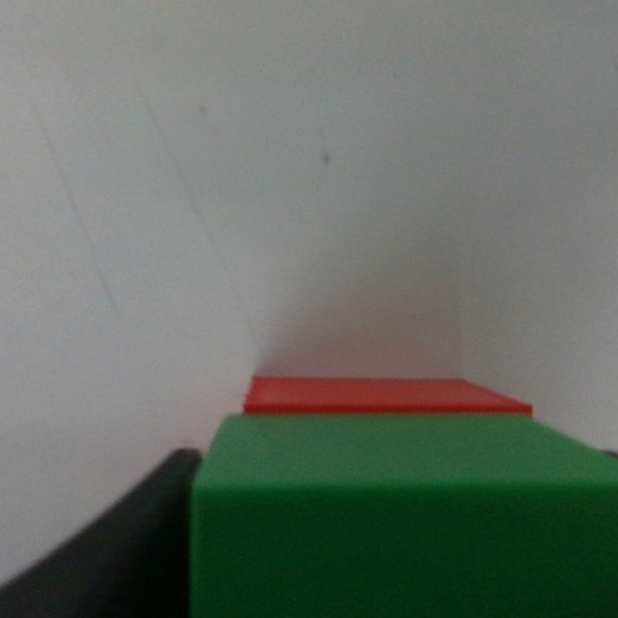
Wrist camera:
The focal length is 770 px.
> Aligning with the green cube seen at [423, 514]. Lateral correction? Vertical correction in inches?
Right by 0.1 inches, up by 0.8 inches
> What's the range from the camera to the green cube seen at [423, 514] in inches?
Approximately 3.4 inches
